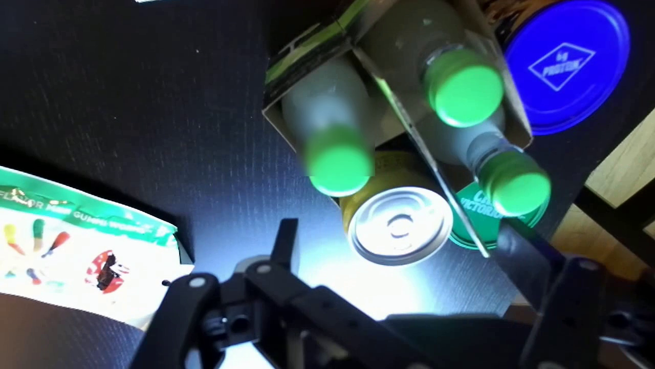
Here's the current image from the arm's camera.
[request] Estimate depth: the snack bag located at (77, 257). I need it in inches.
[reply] That's 13.4 in.
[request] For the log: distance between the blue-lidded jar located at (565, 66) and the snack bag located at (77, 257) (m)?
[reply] About 0.413 m, straight-line.
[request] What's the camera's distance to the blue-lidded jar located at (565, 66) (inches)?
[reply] About 9.1 in from the camera.
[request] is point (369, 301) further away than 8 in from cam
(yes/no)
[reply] Yes
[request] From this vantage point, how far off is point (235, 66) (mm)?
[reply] Roughly 282 mm.
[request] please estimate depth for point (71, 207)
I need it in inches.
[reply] Around 12.5 in.
